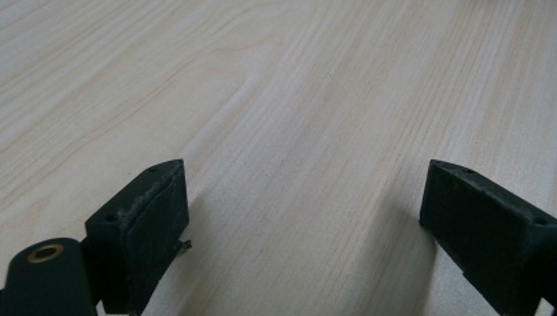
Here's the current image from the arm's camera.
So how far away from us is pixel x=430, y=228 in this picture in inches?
3.8
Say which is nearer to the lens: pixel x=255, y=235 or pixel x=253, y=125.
pixel x=255, y=235
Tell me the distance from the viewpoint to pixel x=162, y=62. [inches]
5.4
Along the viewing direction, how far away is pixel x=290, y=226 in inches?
4.0
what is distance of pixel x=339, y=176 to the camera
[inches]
4.3
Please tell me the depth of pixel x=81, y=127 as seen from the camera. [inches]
4.7
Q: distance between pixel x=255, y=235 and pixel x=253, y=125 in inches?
1.7
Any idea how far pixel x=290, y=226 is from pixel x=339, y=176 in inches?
1.0
